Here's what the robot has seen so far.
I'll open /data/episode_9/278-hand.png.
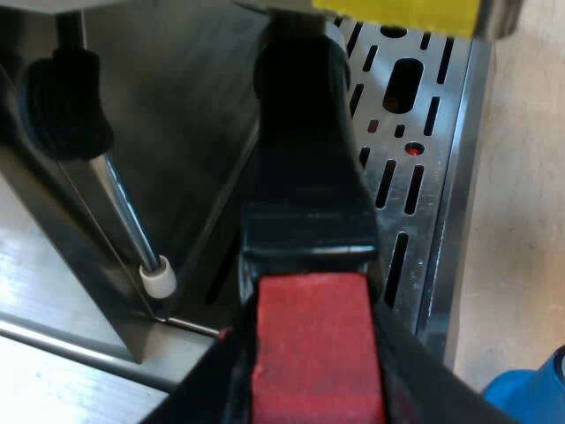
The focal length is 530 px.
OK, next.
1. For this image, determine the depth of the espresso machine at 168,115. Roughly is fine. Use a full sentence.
The espresso machine at 168,115 sits 8 inches from the camera.
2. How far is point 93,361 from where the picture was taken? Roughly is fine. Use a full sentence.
The camera is separated from point 93,361 by 9 inches.
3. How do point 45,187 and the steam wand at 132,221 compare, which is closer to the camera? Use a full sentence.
Of the steam wand at 132,221 and point 45,187, the one nearer the lens is point 45,187.
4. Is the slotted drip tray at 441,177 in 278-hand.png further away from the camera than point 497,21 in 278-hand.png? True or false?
True.
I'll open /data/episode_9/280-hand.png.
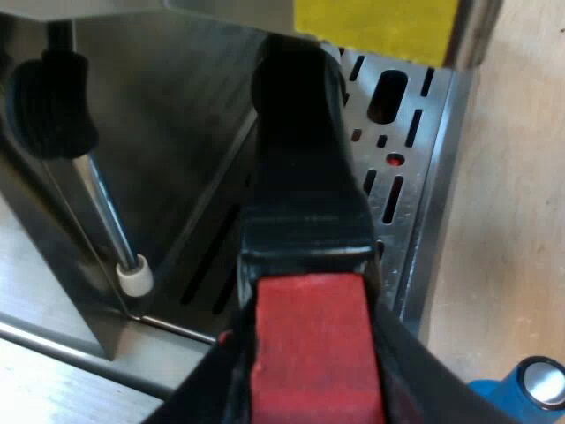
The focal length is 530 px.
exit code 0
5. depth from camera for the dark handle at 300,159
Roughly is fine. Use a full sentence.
The distance from the camera to the dark handle at 300,159 is 5 inches.
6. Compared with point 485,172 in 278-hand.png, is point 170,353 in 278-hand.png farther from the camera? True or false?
False.
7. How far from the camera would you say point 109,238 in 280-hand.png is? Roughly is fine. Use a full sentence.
The depth of point 109,238 in 280-hand.png is 8 inches.
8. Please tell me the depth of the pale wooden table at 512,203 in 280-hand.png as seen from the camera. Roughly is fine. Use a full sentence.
The distance between the lens and the pale wooden table at 512,203 in 280-hand.png is 15 inches.
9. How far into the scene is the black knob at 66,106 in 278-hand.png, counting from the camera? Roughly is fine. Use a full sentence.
The distance from the camera to the black knob at 66,106 in 278-hand.png is 6 inches.
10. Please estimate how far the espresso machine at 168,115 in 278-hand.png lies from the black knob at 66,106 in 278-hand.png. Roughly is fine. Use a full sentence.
The espresso machine at 168,115 in 278-hand.png and the black knob at 66,106 in 278-hand.png sit about 3 inches from each other.
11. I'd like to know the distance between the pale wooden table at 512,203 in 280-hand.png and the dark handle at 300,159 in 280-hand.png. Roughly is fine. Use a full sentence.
Between the pale wooden table at 512,203 in 280-hand.png and the dark handle at 300,159 in 280-hand.png, the distance is 12 inches.
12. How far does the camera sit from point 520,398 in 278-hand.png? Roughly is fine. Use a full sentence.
Looking through the camera, point 520,398 in 278-hand.png is about 10 inches away.
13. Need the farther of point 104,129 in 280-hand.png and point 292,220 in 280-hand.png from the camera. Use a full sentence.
Checking point 104,129 in 280-hand.png against point 292,220 in 280-hand.png, the farther from the camera turns out to be point 104,129 in 280-hand.png.
